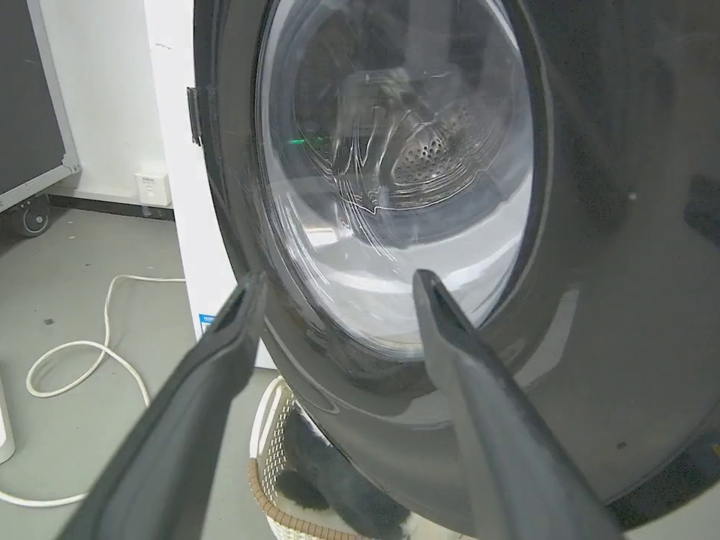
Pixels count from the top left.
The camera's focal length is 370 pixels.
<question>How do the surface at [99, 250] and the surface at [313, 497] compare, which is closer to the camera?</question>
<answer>surface at [313, 497]</answer>
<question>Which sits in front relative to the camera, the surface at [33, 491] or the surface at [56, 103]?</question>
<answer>surface at [33, 491]</answer>
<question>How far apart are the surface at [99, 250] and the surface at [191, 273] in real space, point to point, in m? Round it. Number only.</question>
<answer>0.63</answer>
